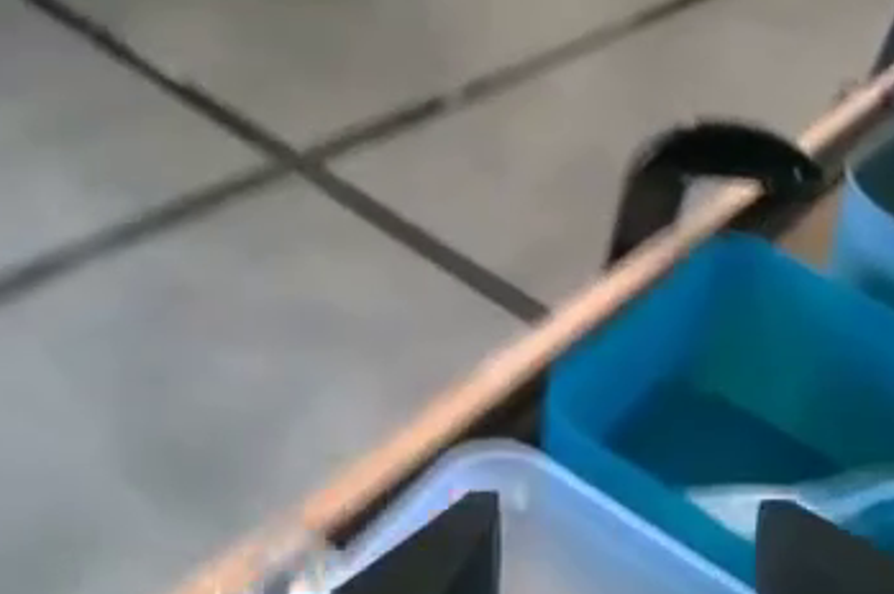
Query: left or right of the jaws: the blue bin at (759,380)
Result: right
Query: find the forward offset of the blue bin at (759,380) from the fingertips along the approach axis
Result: approx. 21.7 cm
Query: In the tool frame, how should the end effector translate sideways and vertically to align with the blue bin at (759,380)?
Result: right 7.0 cm / down 4.9 cm
